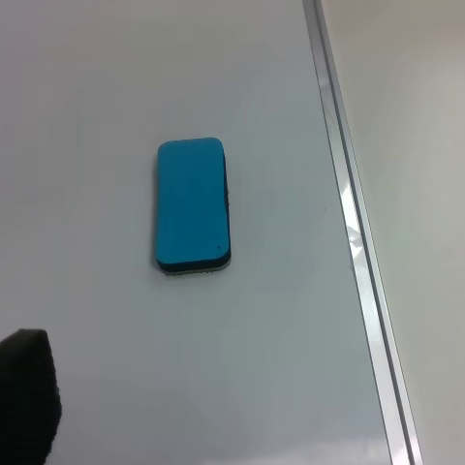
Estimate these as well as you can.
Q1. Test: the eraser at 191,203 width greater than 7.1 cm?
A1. no

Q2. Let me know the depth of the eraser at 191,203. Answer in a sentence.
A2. In this image, the depth of the eraser at 191,203 is roughly 16.8 in.

